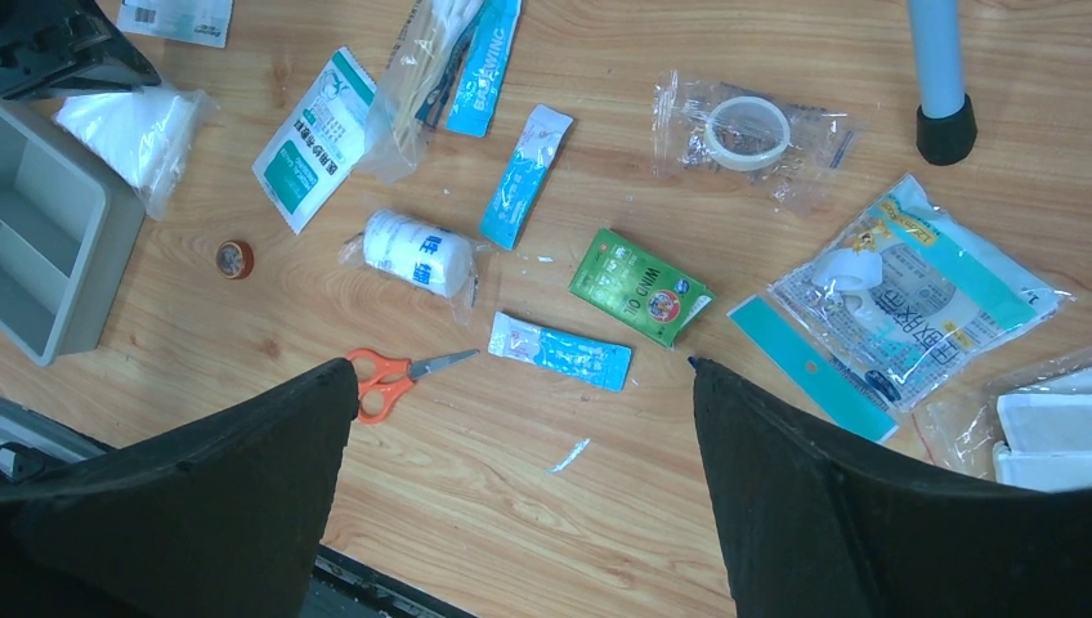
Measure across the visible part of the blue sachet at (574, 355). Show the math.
Real size ≈ 7.6 cm
Edges: (491, 333), (627, 370)
Size in pixels = √((627 − 491)² + (370 − 333)²) = 141 px
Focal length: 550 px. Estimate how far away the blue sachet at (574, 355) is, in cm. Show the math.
Depth = focal length × real size / size in pixels = 550 × 7.6 / 141 = 29.6 cm
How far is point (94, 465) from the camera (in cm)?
8.0
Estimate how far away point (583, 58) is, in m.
0.281
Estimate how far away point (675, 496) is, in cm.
27.8
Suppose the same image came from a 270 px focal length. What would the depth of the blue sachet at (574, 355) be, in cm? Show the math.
Depth = focal length × real size / size in pixels = 270 × 7.6 / 141 = 14.6 cm
